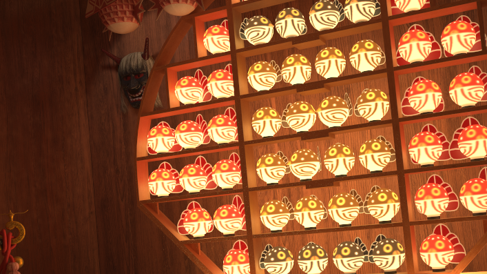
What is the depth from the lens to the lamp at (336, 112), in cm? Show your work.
Opposite edges: (316, 110), (351, 110)
Physical span parallel to the image plane: about 15.6 cm
Span in pixels = 351 - 316 = 35 px
Focal length: about 610 px
Depth = focal length * physical span / span in pixels = 610 * 15.6 / 35 = 271.9 cm
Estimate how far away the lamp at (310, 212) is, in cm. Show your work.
Opposite edges: (298, 200), (319, 222)
Physical span parallel to the image plane: about 14.1 cm
Span in pixels = sqrt((319 - 298)^2 + (222 - 200)^2) = 30 px
Depth = focal length * physical span / span in pixels = 610 * 14.1 / 30 = 286.7 cm
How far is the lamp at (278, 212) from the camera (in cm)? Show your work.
Opposite edges: (275, 199), (275, 232)
Physical span parallel to the image plane: about 15.4 cm
Span in pixels = 232 - 199 = 33 px
Depth = focal length * physical span / span in pixels = 610 * 15.4 / 33 = 284.7 cm
